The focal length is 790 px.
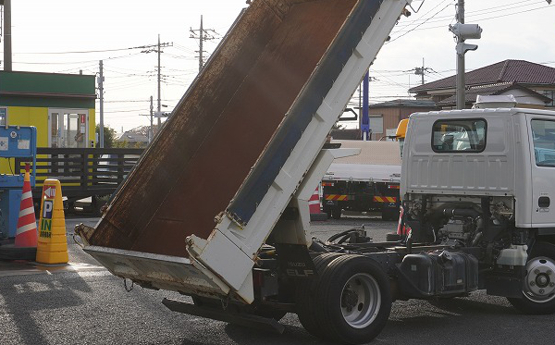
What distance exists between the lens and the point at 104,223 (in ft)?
23.6

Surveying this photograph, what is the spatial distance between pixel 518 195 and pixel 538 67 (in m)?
48.4

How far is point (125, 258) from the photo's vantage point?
6608mm

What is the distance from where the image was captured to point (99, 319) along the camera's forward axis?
785 cm

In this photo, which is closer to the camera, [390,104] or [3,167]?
[3,167]

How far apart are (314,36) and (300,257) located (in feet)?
7.64

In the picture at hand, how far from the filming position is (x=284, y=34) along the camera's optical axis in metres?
7.96

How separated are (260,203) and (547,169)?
3810 millimetres

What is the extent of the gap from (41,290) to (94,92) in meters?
16.8

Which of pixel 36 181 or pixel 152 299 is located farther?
pixel 36 181

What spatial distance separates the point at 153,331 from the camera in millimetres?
7369

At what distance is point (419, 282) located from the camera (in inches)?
298

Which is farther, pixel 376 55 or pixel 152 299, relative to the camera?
pixel 152 299

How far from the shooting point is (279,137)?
20.5 ft

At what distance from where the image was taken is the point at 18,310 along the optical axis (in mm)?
8231

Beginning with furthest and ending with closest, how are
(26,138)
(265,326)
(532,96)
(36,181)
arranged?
1. (532,96)
2. (36,181)
3. (26,138)
4. (265,326)

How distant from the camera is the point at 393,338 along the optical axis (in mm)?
7248

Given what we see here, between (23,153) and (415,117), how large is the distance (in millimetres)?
7275

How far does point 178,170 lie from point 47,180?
476 cm

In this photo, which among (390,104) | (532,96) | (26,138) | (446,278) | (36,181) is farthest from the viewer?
(390,104)

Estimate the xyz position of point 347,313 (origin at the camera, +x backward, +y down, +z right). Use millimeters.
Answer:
(-6872, 1217, 605)

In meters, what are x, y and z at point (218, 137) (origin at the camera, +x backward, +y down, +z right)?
(-7.62, -0.34, -0.57)

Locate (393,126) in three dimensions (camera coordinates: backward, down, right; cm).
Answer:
(-6348, -370, 929)
